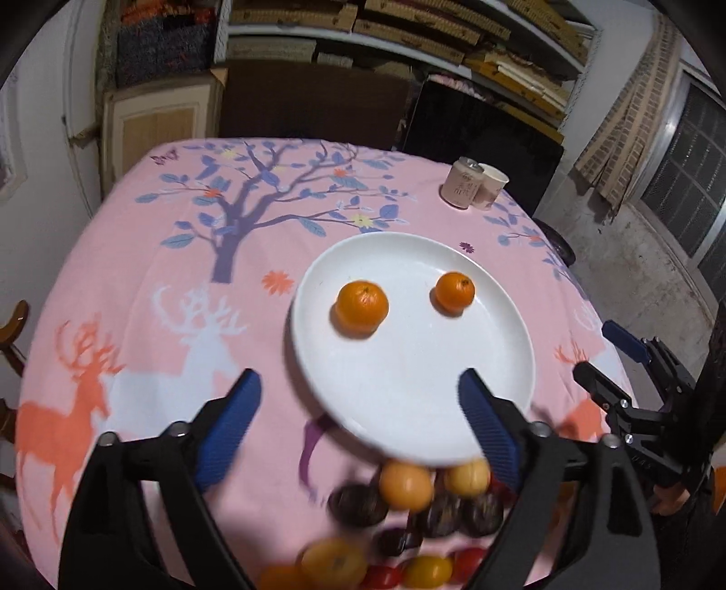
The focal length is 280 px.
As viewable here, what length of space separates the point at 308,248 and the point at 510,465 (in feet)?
1.00

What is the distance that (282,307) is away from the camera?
0.27m

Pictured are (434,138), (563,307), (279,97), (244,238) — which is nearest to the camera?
(244,238)

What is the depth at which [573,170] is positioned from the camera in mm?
1199

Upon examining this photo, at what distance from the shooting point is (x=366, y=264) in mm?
312

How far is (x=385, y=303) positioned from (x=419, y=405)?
9.6 centimetres

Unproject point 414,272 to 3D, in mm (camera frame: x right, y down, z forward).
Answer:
(68, -32, 332)

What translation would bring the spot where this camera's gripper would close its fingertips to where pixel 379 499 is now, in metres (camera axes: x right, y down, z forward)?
(0.015, 0.108, 0.031)

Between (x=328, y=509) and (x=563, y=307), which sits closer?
(x=328, y=509)

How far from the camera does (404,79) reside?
97.5 cm

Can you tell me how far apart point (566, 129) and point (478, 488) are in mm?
1994

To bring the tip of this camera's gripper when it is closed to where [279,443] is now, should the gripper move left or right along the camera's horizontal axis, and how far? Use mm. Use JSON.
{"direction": "left", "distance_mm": 61}

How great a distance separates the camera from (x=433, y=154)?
119.9 cm

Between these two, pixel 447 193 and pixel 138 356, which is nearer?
pixel 138 356

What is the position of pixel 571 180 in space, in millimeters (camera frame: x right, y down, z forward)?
(1316, -733, 1233)

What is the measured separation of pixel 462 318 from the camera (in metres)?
0.31

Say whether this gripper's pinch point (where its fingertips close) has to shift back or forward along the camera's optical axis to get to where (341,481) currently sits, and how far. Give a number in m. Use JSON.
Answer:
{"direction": "forward", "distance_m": 0.051}

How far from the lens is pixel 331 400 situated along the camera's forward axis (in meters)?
0.19

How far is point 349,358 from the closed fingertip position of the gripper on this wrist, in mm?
115

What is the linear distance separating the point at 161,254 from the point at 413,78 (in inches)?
54.67

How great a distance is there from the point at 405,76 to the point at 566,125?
1098 mm

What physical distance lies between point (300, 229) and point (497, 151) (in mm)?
1371

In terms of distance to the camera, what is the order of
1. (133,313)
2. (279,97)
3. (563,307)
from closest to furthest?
(133,313)
(563,307)
(279,97)

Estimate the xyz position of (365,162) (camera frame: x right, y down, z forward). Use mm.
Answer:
(13, -278, 519)

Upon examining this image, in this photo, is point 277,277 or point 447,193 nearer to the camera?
point 277,277

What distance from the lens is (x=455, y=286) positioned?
0.29 m

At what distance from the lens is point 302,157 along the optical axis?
47.8 centimetres
